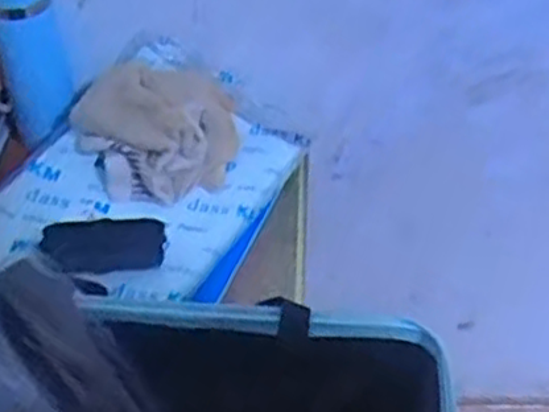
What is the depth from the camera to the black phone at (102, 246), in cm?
77.3
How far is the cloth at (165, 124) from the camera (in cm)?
84.4
